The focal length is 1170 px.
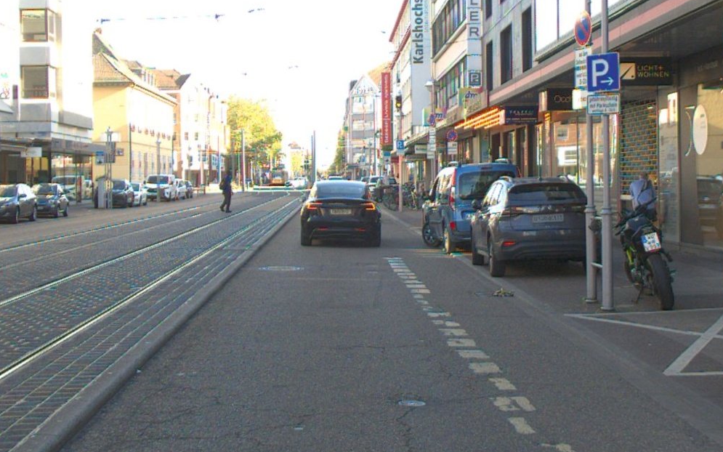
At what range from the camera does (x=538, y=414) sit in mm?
7883

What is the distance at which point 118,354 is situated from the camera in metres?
9.90

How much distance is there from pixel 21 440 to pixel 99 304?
756cm

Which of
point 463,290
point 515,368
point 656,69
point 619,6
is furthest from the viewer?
point 619,6

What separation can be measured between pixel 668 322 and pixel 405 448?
634 centimetres

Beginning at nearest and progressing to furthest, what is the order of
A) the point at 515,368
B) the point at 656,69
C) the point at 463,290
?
the point at 515,368
the point at 463,290
the point at 656,69

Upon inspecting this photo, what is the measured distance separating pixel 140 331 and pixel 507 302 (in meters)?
5.47

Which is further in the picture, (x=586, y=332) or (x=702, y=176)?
(x=702, y=176)

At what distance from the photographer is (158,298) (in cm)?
1486

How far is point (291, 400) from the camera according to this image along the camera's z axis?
8.39 meters

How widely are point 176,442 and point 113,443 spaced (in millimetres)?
368

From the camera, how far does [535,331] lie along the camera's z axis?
40.1 feet

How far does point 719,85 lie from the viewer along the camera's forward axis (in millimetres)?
21374

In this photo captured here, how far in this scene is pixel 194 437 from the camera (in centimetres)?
703

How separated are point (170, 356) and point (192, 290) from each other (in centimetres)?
534

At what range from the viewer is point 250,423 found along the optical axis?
750 centimetres

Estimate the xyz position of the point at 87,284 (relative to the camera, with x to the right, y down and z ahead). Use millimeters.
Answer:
(-3924, 801, 16866)

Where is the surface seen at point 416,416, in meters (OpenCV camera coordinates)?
(0.36, 1.19, 7.77)

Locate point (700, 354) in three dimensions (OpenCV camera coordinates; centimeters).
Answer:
(295, 106, 1030)

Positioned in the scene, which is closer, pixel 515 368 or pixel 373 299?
pixel 515 368

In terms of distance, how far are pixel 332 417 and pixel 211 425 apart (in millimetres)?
783

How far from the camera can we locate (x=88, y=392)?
8.09 m

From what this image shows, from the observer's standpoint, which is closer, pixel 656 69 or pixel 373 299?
pixel 373 299
